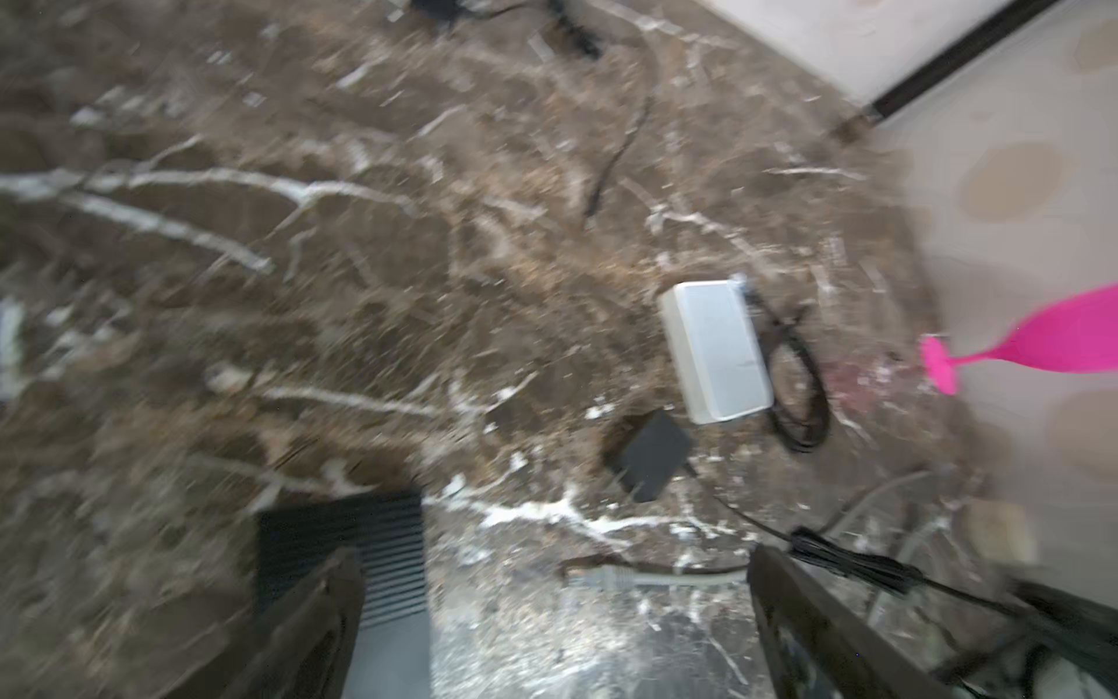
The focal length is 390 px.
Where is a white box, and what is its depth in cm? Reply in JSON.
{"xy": [704, 311], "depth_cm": 31.0}
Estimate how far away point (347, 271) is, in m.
0.221
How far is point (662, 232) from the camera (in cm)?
34.6
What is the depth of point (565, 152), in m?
0.319
